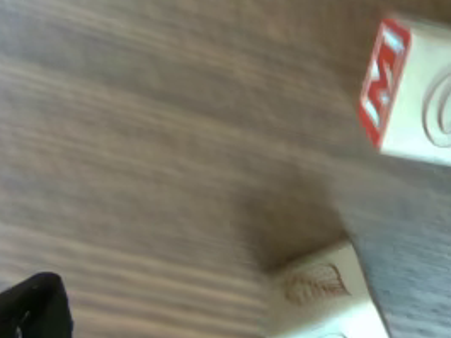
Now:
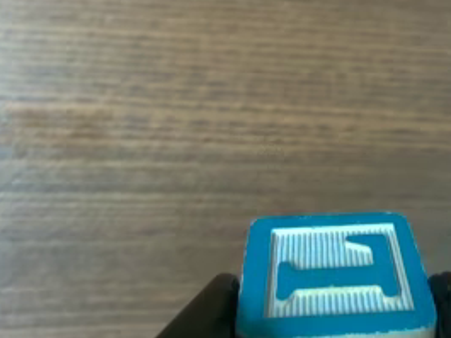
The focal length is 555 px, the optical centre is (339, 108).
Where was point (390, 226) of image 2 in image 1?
moved
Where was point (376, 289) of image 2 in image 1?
moved
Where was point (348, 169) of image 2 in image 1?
out of view
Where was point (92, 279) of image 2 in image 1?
out of view
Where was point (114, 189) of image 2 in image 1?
out of view
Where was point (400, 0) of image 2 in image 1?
out of view
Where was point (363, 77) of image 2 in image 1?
out of view
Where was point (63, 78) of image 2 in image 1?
out of view
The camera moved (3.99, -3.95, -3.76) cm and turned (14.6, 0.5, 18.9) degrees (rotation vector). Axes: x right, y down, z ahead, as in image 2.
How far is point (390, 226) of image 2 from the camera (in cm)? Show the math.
In image 1: it moved, so can't triangulate
Depth by eye ≈ 9.6 cm
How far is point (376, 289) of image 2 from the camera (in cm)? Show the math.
In image 1: it moved, so can't triangulate
Depth by eye ≈ 8.4 cm
